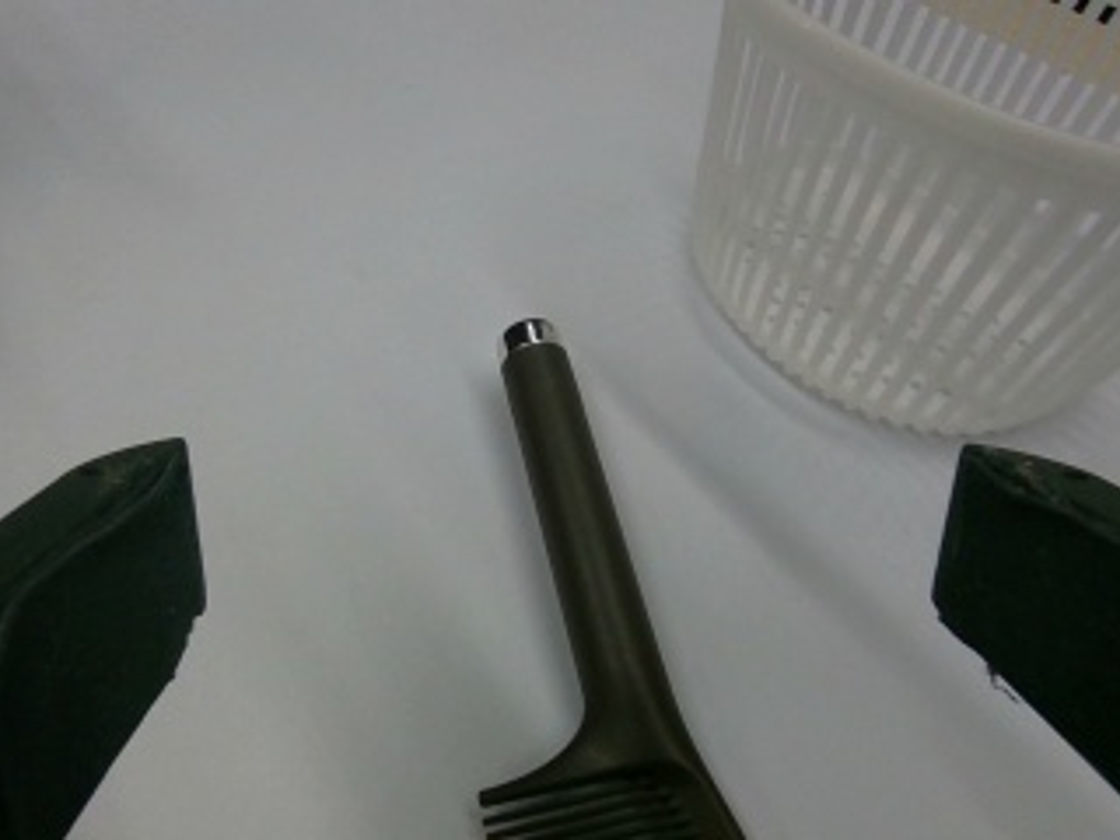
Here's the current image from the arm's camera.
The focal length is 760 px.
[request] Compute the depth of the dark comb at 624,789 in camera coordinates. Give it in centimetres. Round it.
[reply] ~15 centimetres
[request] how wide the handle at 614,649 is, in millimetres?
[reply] ~17 millimetres
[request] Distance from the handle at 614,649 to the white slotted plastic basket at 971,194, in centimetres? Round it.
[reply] ~12 centimetres
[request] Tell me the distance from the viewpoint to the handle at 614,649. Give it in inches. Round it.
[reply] ~6 inches
